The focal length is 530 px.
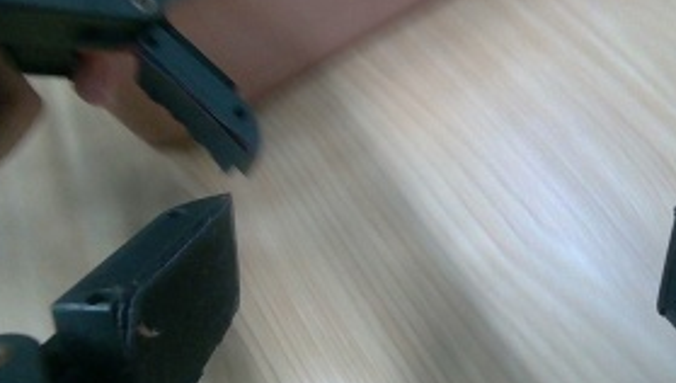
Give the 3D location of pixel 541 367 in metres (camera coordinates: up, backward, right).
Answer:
(-0.060, -0.173, 0.070)

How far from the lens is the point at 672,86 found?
0.22 meters

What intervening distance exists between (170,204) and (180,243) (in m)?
0.19

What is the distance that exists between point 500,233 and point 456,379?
0.06m

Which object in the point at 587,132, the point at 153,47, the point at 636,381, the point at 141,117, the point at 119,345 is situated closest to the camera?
the point at 119,345

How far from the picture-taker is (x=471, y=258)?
20.1 cm

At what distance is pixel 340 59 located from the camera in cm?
28.4

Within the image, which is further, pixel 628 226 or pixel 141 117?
pixel 141 117

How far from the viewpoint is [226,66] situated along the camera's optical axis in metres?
0.26

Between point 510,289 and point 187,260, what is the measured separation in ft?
0.47

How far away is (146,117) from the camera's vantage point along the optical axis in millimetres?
261

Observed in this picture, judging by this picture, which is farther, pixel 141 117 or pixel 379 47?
pixel 379 47

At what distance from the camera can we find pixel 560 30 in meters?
0.25

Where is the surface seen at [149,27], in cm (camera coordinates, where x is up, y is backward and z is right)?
(4.1, -13.9, -4.7)

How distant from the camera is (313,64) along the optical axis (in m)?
0.28

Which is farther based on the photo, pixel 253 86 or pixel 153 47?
pixel 253 86

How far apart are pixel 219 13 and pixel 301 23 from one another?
0.04 metres

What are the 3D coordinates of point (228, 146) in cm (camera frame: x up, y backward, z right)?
(1.2, -14.5, -2.9)

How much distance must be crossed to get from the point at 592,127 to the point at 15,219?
0.28 metres

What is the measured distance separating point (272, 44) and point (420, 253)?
12.4cm

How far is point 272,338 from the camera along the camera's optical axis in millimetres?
209

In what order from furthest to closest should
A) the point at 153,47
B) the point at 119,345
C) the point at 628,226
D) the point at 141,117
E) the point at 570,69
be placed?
the point at 141,117 > the point at 570,69 > the point at 628,226 > the point at 153,47 > the point at 119,345

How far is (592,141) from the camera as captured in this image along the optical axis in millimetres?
213
